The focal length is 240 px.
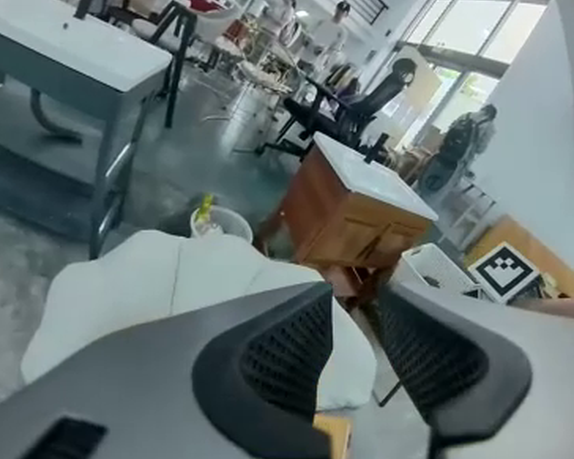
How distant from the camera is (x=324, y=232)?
35.73 inches

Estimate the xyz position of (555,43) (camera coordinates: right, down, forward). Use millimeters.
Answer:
(3644, -2462, 1222)

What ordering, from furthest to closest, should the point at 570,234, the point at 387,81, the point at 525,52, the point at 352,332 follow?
the point at 525,52, the point at 570,234, the point at 387,81, the point at 352,332

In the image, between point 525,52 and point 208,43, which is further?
point 525,52

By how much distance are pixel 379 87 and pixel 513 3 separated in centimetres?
466.3

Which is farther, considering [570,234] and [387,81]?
[570,234]

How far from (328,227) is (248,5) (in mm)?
6405

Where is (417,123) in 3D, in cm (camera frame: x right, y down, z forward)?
(233.7, -190.3, 360.3)

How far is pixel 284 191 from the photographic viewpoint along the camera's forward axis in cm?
164.5

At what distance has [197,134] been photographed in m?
1.549

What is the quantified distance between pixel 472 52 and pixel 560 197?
328.0 centimetres

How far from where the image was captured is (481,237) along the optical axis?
2363mm

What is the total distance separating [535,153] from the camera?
1.775 metres

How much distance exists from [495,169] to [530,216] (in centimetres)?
79.4

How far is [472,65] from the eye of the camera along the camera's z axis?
2.646 meters

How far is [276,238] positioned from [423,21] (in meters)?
6.541

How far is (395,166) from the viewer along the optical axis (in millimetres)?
2890

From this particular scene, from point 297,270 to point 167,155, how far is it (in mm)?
992

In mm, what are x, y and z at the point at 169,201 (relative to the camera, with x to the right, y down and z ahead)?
(-547, -111, 1122)

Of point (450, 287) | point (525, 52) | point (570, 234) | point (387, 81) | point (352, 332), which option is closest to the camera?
point (352, 332)

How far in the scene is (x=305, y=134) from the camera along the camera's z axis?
1773mm

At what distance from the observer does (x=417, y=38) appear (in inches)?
152.42

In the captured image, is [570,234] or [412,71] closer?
[412,71]
